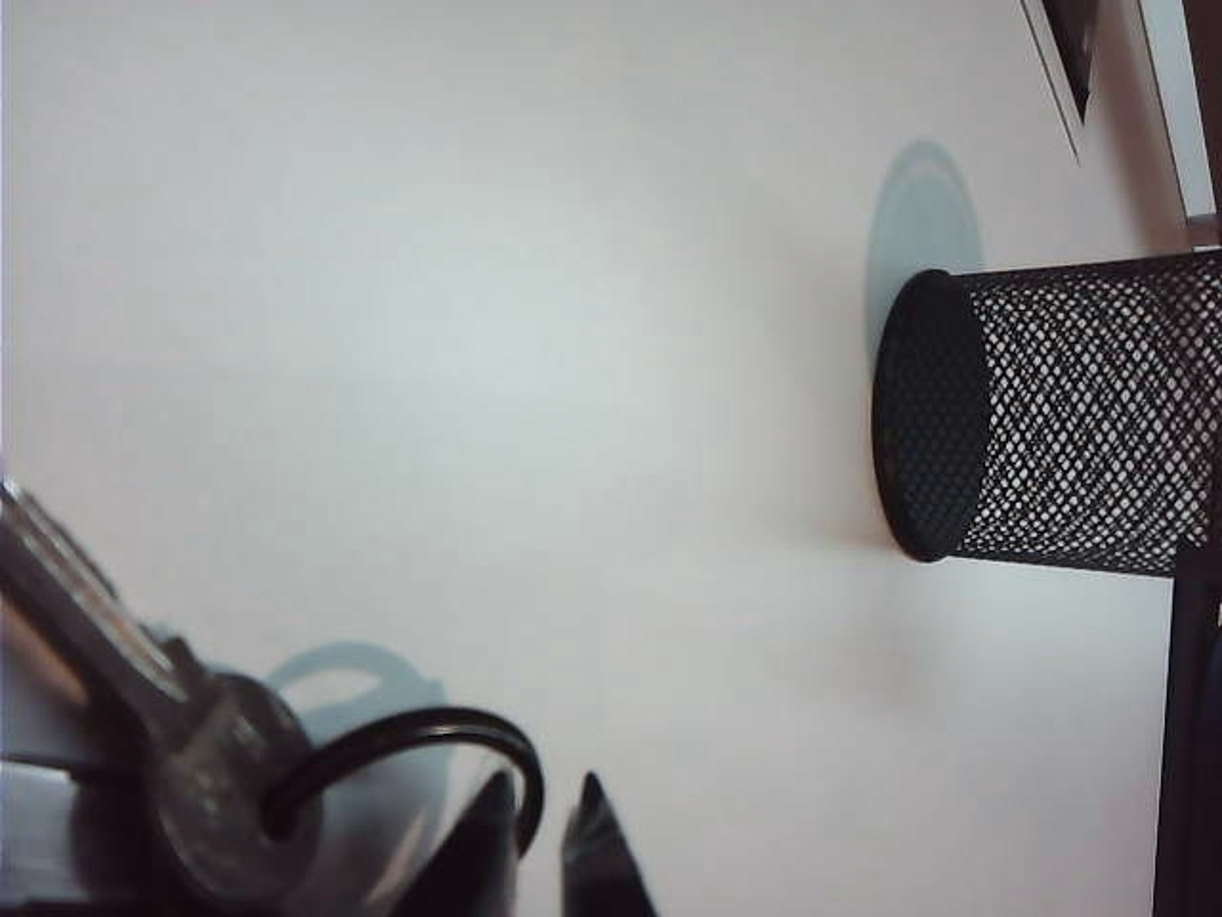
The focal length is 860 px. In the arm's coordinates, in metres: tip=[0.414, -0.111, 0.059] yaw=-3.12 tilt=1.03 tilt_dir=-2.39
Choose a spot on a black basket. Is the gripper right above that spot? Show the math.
Black basket: pixel (1051, 400)
Spot straight below the gripper: (395, 766)
Gap right in the picture ≈ 0.173 m
Gap up in the picture ≈ 0.070 m
Picture right, in the arm's axes = (cos(yaw), sin(yaw)) = (cos(-3.12), sin(-3.12)) = (-1.000, -0.022)
Picture up, in the arm's axes = (-sin(yaw), cos(yaw)) = (0.022, -1.000)
Move = gap right × picture right + gap up × picture up = 0.173 × (-1.000, -0.022) + 0.070 × (0.022, -1.000) = (-0.171, -0.074) m
Target = tip + move = (0.414, -0.111) + (-0.171, -0.074) = (0.243, -0.185) m
Length of the move = √((-0.171)² + (-0.074)²) = 0.186 m
Lined up (within 0.02 m)? 0.186 ≥ 0.02, so no
